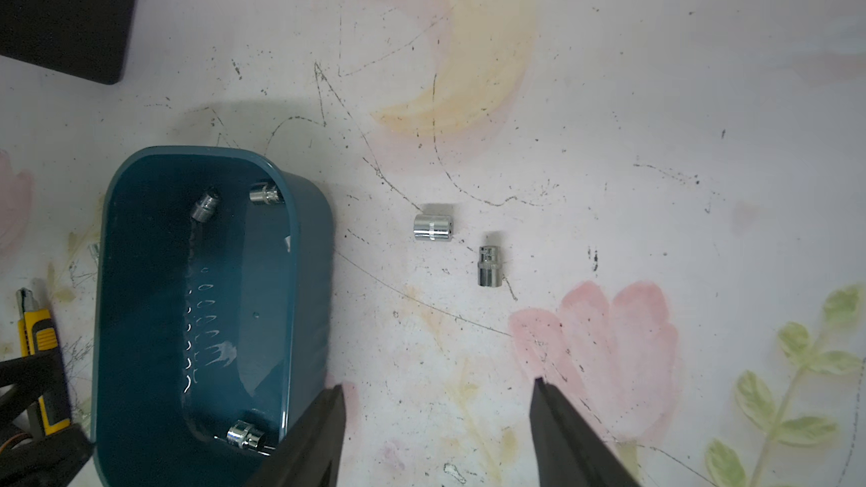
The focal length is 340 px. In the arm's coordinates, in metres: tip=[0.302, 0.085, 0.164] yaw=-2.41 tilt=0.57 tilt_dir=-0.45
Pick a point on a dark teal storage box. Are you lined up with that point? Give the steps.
Dark teal storage box: at (213, 321)
Spot straight below the gripper: (486, 302)
Error right in the image ≈ -0.239 m
Error up in the image ≈ -0.026 m
Image right, in the arm's axes = (cos(yaw), sin(yaw)) = (cos(-2.41), sin(-2.41)) = (-0.744, -0.668)
Image up, in the arm's axes = (-sin(yaw), cos(yaw)) = (0.668, -0.744)
Move = error right × image right + error up × image up = -0.239 × (-0.744, -0.668) + (-0.026) × (0.668, -0.744) = (0.160, 0.179) m
Goal = tip + move = (0.302, 0.085) + (0.160, 0.179) = (0.462, 0.264) m
Distance to move = √(0.160² + 0.179²) = 0.240 m
Lined up (within 0.02 m)? 0.240 ≥ 0.02, so no
